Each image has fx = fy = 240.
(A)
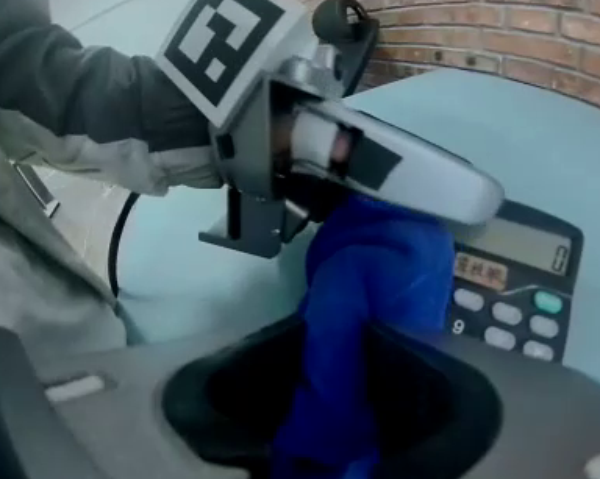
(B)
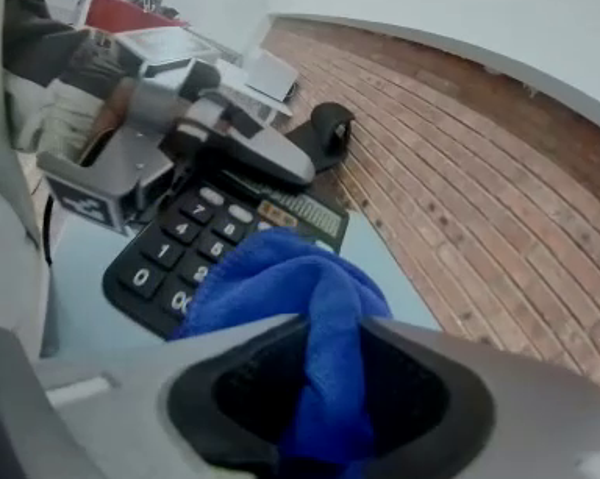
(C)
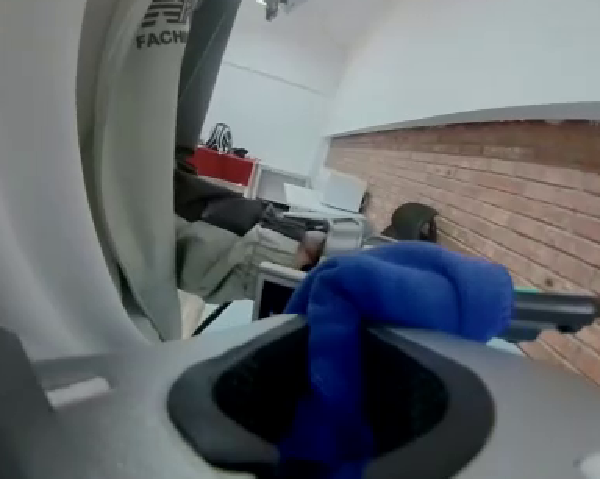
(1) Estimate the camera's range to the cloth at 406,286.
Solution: Around 3.4 in.
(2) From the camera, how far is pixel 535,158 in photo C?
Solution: Around 19.6 in.
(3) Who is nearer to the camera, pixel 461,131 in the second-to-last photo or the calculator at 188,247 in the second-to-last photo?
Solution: The calculator at 188,247 in the second-to-last photo.
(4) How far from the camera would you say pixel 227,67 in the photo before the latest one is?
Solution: Around 62.2 in.
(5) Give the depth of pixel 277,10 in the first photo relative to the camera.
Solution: Around 2.9 in.
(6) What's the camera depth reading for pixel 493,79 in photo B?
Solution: Around 18.8 in.
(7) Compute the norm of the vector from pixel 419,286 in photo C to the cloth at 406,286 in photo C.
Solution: Around 0.2 in.
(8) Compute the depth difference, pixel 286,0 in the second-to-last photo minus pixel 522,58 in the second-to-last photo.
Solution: Around 63.3 in.
